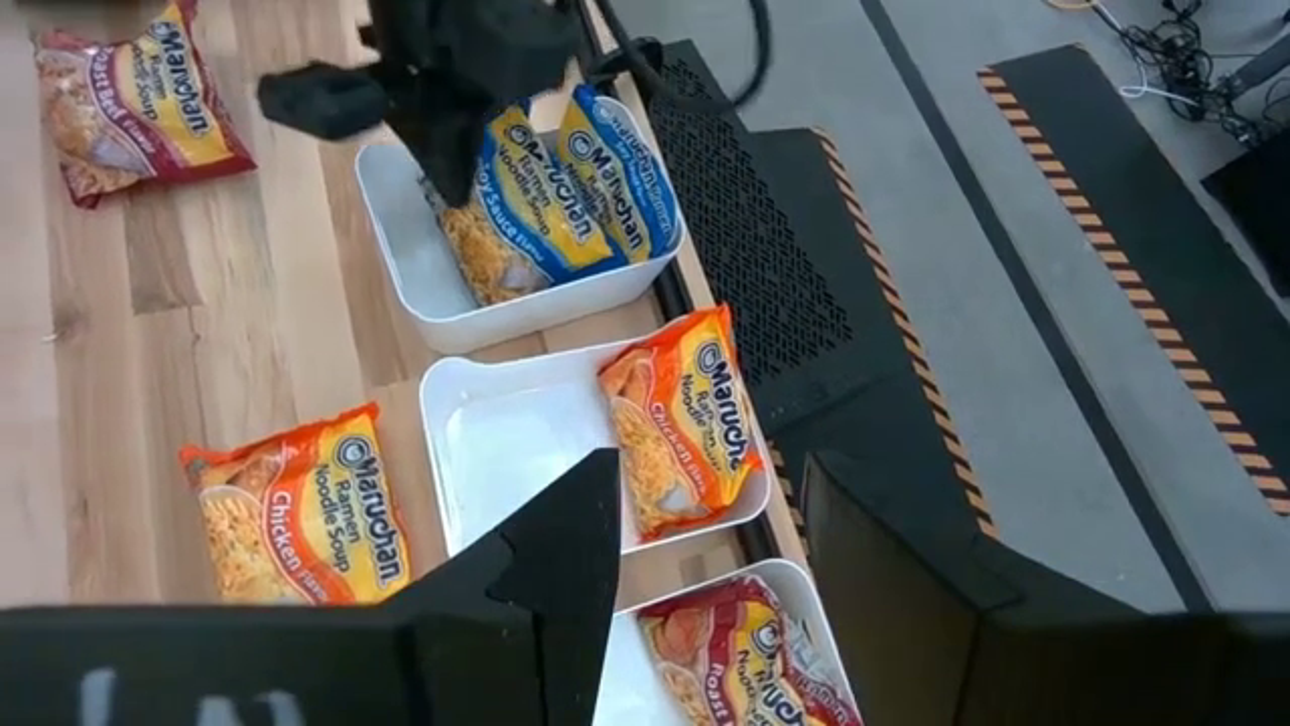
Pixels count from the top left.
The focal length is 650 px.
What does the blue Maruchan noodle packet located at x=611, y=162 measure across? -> 5.6 centimeters, roughly.
